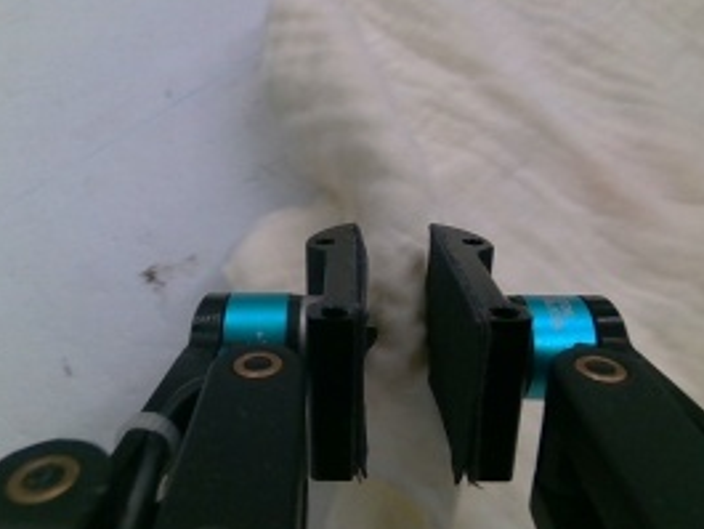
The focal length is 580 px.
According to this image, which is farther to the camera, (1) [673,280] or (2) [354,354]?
(1) [673,280]

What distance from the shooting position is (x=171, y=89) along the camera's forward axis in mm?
164

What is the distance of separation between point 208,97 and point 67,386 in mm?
88

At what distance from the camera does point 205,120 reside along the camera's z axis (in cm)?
16.0

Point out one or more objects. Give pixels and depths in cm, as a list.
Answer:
- cloth (596, 128): 18.0 cm

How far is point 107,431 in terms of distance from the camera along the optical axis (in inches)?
4.63

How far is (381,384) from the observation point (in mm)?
108

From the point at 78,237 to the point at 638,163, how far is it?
6.27 inches

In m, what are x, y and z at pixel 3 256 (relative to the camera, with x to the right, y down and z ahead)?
(-0.082, -0.002, 0.133)

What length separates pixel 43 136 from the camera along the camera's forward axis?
5.91 inches

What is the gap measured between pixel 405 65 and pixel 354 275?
0.383 ft

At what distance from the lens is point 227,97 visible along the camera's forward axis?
166mm

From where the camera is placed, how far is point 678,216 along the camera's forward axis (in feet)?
0.55

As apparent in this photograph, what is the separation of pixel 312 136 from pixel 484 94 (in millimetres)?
67

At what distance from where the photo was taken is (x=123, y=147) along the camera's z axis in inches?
5.99

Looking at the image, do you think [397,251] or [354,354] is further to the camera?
[397,251]

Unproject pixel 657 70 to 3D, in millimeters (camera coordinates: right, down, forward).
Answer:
(105, -67, 198)

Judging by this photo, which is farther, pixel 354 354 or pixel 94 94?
pixel 94 94
